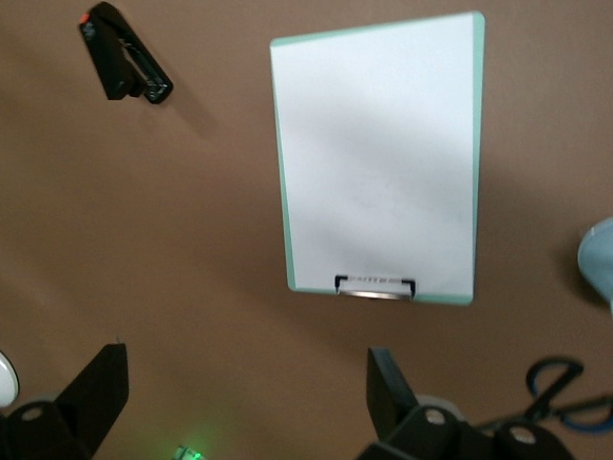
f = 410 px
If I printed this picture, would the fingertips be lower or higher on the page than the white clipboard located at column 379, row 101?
In the picture, the fingertips appear lower than the white clipboard located at column 379, row 101.
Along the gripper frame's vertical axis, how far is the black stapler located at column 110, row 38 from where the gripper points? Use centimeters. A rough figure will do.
It's 22 cm up in the gripper's frame.
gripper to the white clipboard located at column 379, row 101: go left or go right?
I'm going with right.
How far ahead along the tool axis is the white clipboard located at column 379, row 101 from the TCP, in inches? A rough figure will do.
Roughly 12 in.
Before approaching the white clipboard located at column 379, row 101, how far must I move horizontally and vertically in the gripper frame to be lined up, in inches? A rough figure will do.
It's 5 in right and 6 in up.
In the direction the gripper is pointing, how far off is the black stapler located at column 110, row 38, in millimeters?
341 mm from the fingertips.
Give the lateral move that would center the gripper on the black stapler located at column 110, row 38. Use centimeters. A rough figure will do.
18 cm left.
